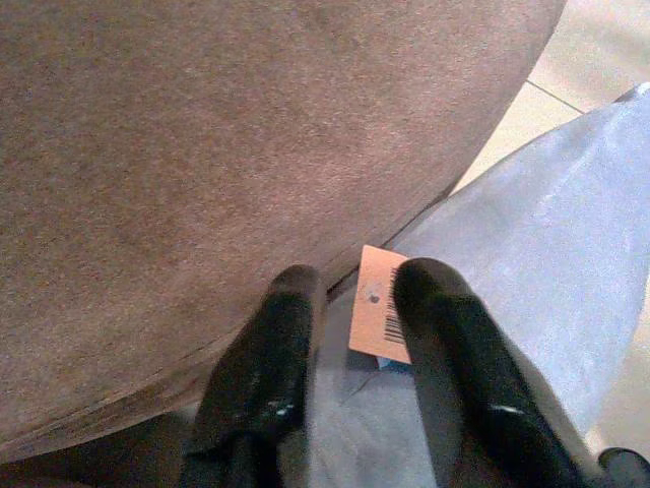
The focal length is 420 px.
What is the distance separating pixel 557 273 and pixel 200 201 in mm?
144

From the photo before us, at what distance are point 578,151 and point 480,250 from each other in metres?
0.083

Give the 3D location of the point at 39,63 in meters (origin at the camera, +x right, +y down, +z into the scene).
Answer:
(-0.105, -0.066, 0.151)

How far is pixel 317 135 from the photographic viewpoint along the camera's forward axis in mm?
167

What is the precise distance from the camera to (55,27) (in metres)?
0.156

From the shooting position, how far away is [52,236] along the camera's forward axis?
141 mm

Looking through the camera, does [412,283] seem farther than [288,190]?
No

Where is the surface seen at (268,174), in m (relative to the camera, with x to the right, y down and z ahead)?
(-0.022, -0.027, 0.160)

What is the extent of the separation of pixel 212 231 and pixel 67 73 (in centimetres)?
7.8

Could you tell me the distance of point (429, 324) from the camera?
0.077 meters

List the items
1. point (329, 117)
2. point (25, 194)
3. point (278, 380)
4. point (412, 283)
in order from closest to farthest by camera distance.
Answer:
point (278, 380) < point (412, 283) < point (25, 194) < point (329, 117)

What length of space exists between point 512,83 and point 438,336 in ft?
0.648

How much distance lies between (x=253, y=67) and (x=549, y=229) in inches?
5.59

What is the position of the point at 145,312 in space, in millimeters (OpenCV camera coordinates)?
(-65, 25, 149)

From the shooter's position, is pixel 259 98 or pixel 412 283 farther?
pixel 259 98

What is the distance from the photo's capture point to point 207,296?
15.5cm

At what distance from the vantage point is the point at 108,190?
0.146m

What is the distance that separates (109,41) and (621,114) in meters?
0.248

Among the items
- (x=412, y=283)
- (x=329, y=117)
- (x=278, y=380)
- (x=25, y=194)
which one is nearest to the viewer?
(x=278, y=380)

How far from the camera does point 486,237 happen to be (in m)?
0.187

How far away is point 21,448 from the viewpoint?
0.507 ft

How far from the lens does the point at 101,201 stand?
14.5 cm
